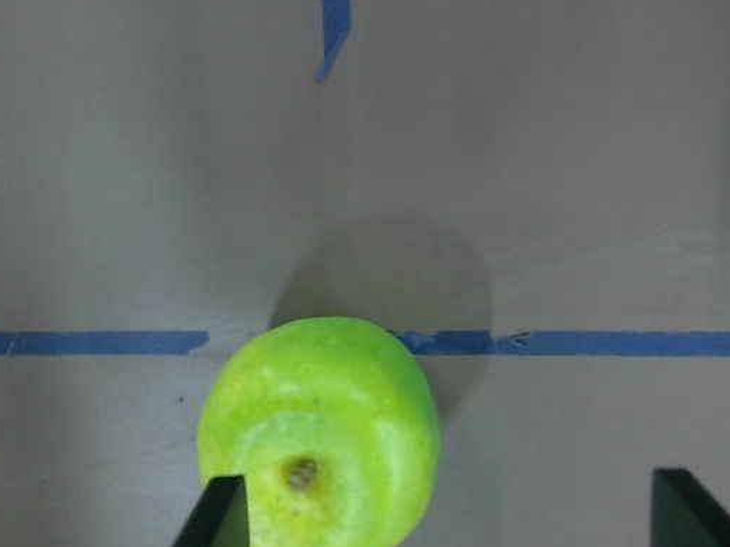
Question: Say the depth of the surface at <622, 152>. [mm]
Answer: 229 mm from the camera.

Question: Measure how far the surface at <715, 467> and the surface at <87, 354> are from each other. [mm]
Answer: They're about 251 mm apart.

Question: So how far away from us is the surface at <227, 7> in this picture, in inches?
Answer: Somewhere near 9.2 in.

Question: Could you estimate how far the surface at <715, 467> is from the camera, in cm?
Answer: 25.3 cm, roughly.

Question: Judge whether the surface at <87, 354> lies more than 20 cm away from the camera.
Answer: yep

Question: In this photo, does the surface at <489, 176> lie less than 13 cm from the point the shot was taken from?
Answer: nope

